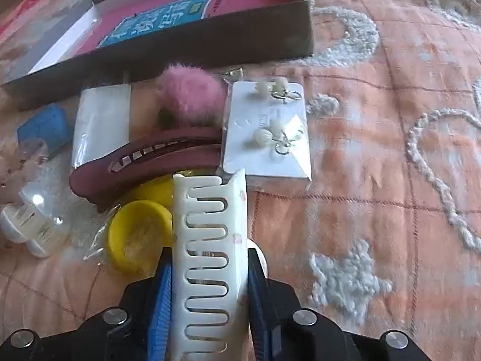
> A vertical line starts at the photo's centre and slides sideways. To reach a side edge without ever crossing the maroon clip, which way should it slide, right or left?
Right
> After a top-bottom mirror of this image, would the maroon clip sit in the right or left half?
Left
